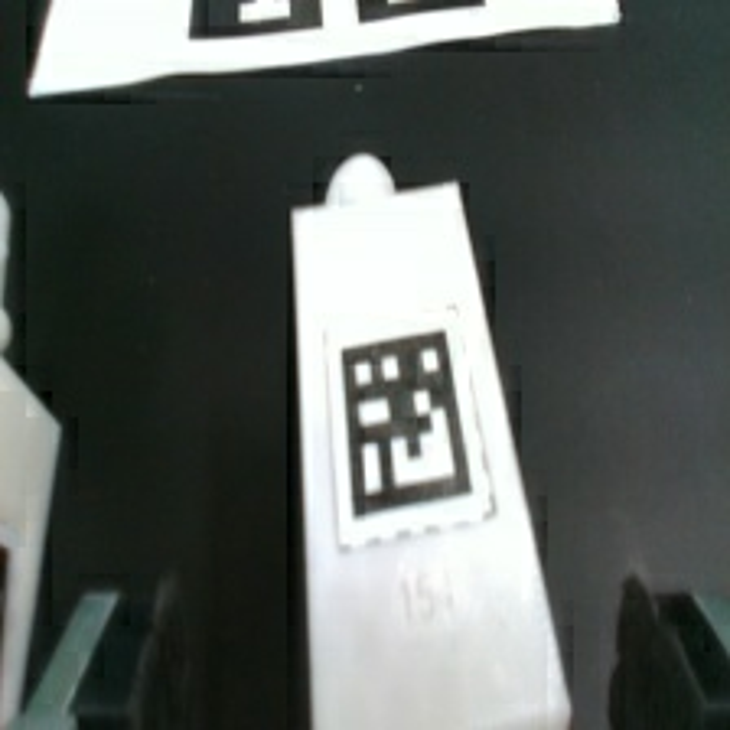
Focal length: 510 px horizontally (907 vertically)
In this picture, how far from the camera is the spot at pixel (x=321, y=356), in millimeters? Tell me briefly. Roughly 93 mm.
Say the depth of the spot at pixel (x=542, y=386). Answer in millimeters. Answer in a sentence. It's roughly 133 mm from the lens.
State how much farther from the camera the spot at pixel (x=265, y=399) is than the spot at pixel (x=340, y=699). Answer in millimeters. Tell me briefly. 60 mm, approximately.
